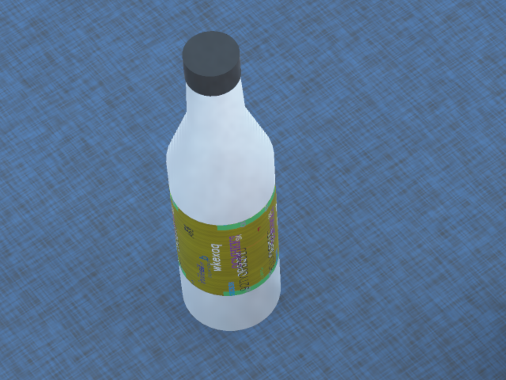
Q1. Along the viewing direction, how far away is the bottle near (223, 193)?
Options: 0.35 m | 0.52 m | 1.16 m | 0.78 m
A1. 1.16 m

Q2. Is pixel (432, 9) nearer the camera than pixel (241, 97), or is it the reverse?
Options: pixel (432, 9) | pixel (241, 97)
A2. pixel (241, 97)

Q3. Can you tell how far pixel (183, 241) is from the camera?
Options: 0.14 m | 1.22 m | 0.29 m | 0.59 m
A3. 1.22 m

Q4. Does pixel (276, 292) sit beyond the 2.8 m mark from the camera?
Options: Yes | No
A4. No

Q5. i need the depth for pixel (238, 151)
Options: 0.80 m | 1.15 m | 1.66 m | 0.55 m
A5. 1.15 m

